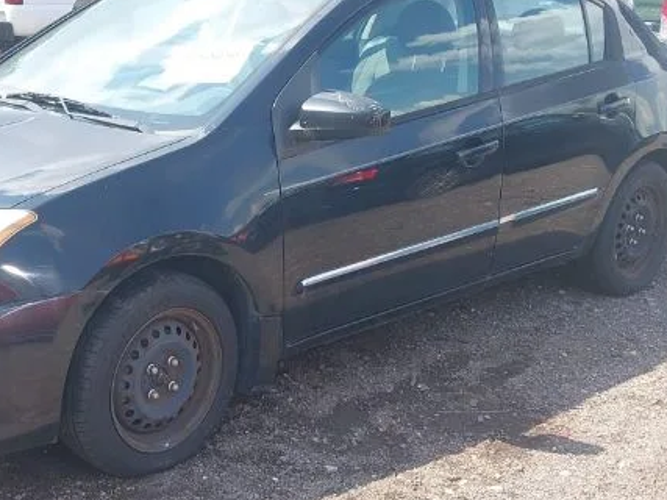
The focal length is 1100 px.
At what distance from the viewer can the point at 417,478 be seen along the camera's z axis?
3.86 meters

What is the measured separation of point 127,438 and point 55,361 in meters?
0.44

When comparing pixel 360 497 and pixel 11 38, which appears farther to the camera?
pixel 11 38

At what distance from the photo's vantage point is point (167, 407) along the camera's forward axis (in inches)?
146

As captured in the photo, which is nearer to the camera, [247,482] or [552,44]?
[247,482]

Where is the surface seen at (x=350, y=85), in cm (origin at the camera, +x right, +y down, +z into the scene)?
(6, -63, 423)

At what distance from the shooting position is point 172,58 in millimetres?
4249

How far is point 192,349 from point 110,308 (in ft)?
1.32

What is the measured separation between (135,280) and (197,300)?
0.25 meters

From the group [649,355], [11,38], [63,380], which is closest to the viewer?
[63,380]

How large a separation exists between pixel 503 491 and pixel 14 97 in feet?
7.85

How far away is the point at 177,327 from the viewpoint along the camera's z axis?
12.1 feet

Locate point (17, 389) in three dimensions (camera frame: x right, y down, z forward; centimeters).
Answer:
(-96, 43, 326)

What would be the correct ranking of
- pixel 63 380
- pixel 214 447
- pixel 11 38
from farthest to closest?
pixel 11 38 > pixel 214 447 > pixel 63 380

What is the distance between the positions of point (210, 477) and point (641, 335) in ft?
8.17

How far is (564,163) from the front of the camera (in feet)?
16.8

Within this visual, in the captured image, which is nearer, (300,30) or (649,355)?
(300,30)

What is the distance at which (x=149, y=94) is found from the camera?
409cm

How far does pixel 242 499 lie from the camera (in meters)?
3.63

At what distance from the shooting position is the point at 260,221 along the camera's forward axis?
382 centimetres

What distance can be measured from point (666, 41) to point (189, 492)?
3.86m

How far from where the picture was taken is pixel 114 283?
3.41 meters

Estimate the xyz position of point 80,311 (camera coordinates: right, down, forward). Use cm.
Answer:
(-78, 19, 333)
